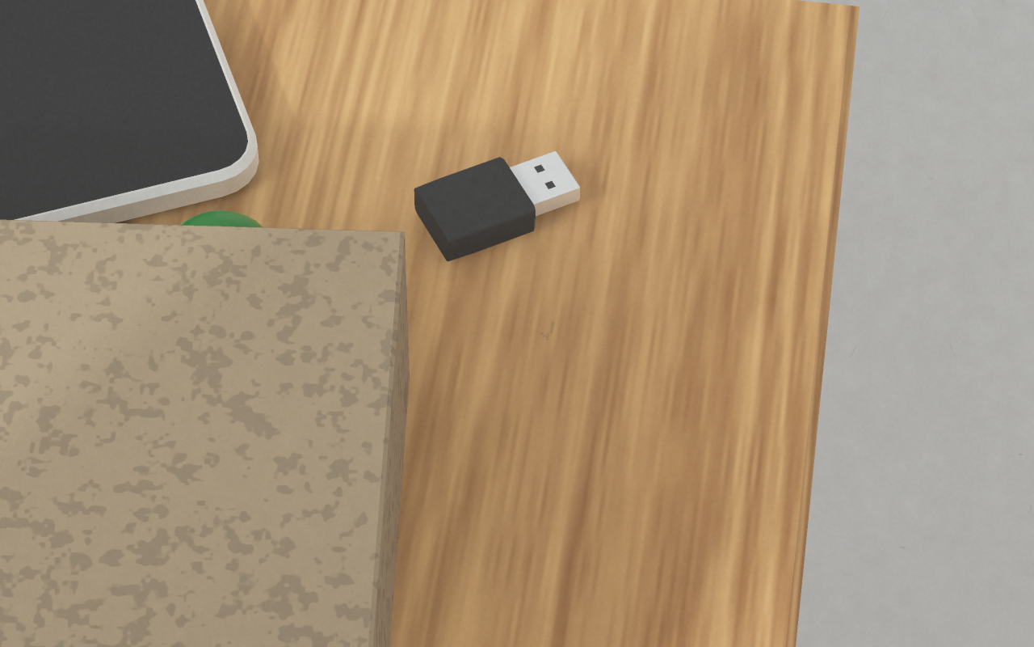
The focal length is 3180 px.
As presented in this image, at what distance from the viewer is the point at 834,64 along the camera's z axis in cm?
72.2

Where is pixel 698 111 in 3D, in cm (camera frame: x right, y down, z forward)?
(4.1, -4.8, 71.3)

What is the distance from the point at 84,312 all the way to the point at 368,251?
5.7 centimetres

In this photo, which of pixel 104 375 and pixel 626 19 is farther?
pixel 626 19

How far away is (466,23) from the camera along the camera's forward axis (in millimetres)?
730

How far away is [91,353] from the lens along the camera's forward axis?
606 millimetres

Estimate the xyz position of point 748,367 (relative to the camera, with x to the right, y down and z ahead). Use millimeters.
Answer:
(48, 9, 666)

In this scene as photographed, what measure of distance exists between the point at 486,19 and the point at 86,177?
104mm

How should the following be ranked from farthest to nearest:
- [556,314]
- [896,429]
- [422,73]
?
1. [896,429]
2. [422,73]
3. [556,314]

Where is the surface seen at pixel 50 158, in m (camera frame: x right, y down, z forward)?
(-0.101, -0.036, 0.691)

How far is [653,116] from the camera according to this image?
2.334 ft

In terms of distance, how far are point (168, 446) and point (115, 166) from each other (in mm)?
115

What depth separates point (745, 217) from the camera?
2.273ft

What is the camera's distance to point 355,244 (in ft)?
2.048

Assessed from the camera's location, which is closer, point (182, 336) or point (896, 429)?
point (182, 336)

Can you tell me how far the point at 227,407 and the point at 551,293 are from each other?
10.4 centimetres

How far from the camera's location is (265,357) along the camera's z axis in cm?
60.6

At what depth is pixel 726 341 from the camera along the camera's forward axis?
0.670 meters

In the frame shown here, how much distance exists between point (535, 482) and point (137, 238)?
9.5 cm

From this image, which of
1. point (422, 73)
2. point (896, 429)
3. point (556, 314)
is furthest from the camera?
point (896, 429)

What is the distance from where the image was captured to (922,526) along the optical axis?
5.235 feet

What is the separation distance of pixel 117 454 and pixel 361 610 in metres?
0.058
